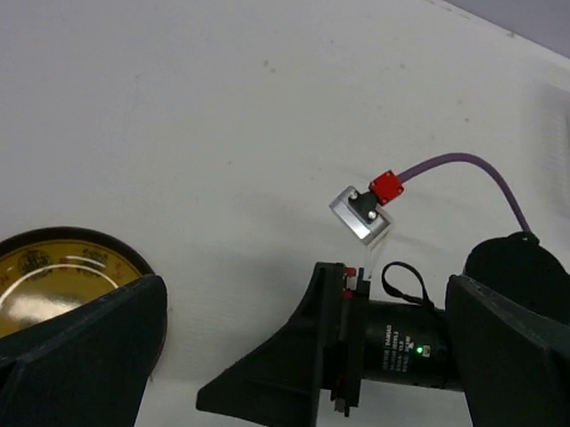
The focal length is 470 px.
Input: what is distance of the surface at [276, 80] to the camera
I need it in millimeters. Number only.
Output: 520
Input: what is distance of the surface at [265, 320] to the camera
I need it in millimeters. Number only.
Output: 406
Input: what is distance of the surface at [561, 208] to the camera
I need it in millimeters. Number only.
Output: 572
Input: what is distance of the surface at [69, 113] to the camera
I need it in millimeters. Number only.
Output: 436
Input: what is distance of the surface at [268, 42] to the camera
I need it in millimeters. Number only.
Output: 539
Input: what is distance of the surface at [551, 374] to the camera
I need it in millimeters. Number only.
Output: 77
